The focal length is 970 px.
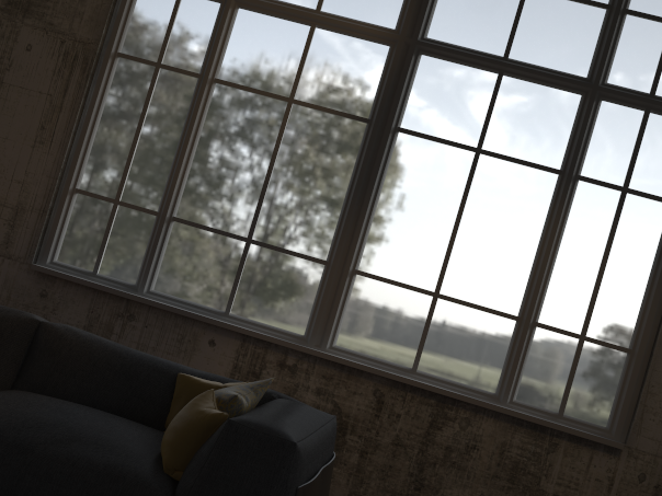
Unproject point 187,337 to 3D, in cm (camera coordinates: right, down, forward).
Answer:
(-100, 63, 673)

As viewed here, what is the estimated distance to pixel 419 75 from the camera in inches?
269

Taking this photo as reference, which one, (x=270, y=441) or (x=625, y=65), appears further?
(x=625, y=65)

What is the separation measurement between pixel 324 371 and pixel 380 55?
2.25 meters

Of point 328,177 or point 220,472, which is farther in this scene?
point 328,177

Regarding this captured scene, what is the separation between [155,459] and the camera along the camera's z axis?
3.52 meters

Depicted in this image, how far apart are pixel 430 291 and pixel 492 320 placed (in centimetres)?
46

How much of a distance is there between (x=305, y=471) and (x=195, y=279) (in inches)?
142

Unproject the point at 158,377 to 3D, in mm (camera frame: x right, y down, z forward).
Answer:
(-756, 566, 4216)

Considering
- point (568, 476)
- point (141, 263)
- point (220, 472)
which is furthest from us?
point (141, 263)

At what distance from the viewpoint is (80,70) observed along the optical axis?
6.98 meters

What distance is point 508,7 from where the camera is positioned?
22.3 ft

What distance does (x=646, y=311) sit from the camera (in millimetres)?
6525

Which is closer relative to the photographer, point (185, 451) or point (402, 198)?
point (185, 451)

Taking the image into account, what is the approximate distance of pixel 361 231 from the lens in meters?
6.73

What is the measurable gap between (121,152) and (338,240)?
5.58 feet

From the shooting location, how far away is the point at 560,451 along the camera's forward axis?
21.1ft

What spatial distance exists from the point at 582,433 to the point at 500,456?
552 mm

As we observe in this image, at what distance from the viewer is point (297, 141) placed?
22.5 feet

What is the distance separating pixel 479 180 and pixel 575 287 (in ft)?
3.19

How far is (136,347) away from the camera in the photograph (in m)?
6.76

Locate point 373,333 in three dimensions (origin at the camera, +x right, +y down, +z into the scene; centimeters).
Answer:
(29, 59, 669)

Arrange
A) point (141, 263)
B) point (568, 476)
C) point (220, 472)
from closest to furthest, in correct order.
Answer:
point (220, 472)
point (568, 476)
point (141, 263)
